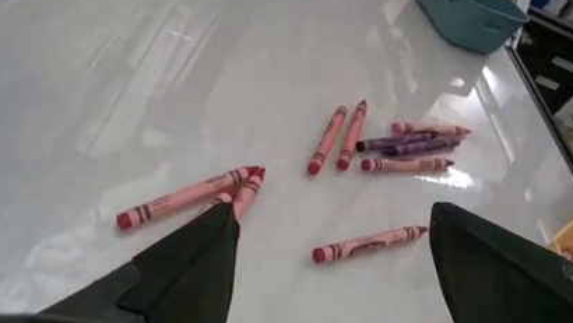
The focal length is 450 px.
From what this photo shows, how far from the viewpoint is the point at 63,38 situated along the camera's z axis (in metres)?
0.32

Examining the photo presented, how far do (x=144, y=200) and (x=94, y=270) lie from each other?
0.05m

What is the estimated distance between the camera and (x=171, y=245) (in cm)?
8.2

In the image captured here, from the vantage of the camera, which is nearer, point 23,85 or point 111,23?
point 23,85

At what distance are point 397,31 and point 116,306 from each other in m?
0.57

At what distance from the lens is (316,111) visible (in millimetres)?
375

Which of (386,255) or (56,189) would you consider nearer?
(56,189)

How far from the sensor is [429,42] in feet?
1.93

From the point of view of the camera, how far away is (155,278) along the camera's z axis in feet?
0.23

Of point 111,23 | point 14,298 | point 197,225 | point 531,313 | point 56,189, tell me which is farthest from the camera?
point 111,23

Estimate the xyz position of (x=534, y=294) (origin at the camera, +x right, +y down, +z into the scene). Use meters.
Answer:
(0.036, 0.020, 0.066)

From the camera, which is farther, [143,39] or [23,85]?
[143,39]

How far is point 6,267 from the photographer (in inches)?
7.88

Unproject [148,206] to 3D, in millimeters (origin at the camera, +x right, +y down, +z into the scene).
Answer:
(-72, 23, 239)

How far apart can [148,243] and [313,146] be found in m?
0.15

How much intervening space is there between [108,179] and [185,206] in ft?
0.15

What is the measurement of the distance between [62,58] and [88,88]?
3.3cm

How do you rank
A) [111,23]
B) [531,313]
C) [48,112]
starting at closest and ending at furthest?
[531,313], [48,112], [111,23]

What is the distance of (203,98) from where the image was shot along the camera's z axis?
330mm

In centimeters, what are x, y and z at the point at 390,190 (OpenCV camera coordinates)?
(7.8, 2.2, 34.1)

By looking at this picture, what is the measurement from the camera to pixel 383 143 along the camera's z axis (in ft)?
1.20

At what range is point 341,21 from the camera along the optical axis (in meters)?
0.52

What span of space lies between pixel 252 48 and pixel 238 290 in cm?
23.7
